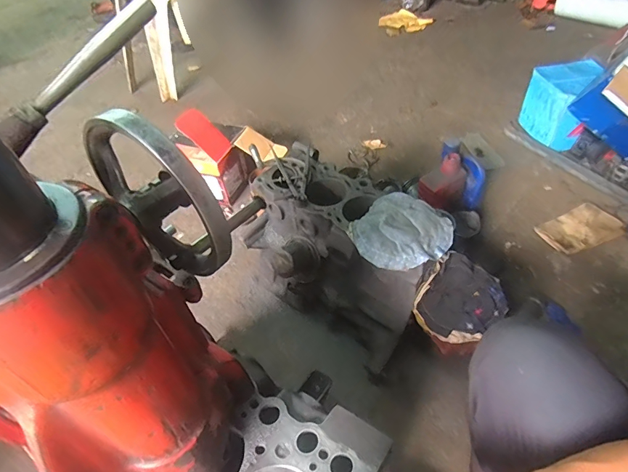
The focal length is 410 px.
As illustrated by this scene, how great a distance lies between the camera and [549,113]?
1226 mm

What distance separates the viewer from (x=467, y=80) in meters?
1.677

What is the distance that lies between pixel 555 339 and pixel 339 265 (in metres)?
0.477

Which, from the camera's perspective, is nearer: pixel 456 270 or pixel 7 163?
pixel 7 163

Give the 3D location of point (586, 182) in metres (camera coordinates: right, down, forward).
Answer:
(0.804, -0.157, 1.151)

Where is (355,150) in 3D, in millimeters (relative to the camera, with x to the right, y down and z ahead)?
(141, -283, 1357)

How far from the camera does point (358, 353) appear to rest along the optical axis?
871mm

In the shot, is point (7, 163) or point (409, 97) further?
point (409, 97)

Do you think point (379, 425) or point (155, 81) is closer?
point (379, 425)

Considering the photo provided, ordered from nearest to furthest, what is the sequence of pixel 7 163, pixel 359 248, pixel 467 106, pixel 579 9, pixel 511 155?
pixel 7 163, pixel 359 248, pixel 511 155, pixel 467 106, pixel 579 9

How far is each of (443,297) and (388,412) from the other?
0.253 metres

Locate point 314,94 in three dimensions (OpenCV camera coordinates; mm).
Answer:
(4, -594, 1741)

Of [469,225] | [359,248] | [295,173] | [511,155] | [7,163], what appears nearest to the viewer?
[7,163]

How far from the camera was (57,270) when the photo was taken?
0.656ft

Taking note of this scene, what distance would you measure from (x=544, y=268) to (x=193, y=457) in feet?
3.060

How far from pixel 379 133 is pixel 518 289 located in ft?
2.502

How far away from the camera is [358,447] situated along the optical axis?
1.490 ft

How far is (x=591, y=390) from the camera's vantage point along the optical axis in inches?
13.67

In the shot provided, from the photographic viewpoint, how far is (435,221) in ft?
2.414

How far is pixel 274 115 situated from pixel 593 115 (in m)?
1.169

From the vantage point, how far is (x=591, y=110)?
1.080 meters

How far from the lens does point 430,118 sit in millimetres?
1489

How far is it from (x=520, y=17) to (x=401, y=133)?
1.135 m
